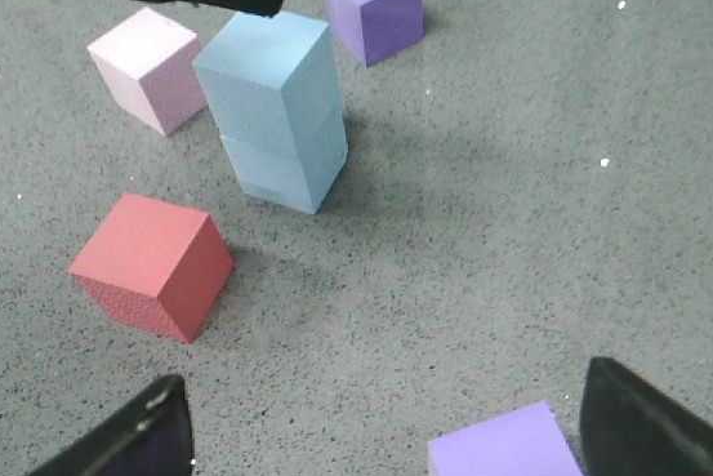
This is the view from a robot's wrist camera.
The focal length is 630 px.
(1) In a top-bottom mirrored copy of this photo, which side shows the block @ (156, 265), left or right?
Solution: left
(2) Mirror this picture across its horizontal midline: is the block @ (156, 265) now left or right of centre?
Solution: left
